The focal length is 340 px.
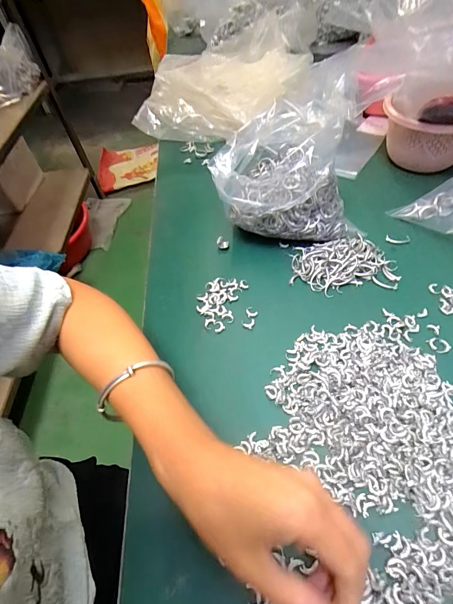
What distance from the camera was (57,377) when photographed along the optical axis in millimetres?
1163

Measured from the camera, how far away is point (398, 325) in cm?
36.7

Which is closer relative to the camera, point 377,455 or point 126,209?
point 377,455

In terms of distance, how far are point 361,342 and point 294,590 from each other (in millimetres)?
236

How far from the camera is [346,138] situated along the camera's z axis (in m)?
0.578

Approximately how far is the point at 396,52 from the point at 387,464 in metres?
0.617

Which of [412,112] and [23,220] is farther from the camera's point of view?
[23,220]

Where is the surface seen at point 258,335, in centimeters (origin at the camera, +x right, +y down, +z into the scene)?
(3.6, 3.8, 37.8)

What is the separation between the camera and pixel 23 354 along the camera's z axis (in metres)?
0.268

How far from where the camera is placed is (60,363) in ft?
3.821

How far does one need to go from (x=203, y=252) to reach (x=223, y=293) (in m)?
0.094

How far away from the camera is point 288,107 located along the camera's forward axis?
1.365ft

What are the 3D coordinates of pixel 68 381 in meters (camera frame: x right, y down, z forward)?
(-0.537, 0.268, 1.156)

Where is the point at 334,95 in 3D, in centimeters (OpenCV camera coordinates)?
(18.4, -35.3, 58.3)

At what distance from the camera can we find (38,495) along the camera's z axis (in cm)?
27.9

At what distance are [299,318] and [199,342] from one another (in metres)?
0.116

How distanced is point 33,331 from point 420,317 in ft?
1.245

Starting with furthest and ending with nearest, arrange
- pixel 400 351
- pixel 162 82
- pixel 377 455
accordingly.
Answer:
pixel 162 82
pixel 400 351
pixel 377 455

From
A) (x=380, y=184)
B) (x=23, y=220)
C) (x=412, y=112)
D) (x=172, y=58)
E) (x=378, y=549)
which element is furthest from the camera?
(x=23, y=220)

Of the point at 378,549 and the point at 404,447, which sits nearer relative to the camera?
the point at 378,549

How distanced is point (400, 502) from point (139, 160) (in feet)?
6.362

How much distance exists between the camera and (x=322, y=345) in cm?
36.0

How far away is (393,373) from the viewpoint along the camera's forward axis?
0.330 metres
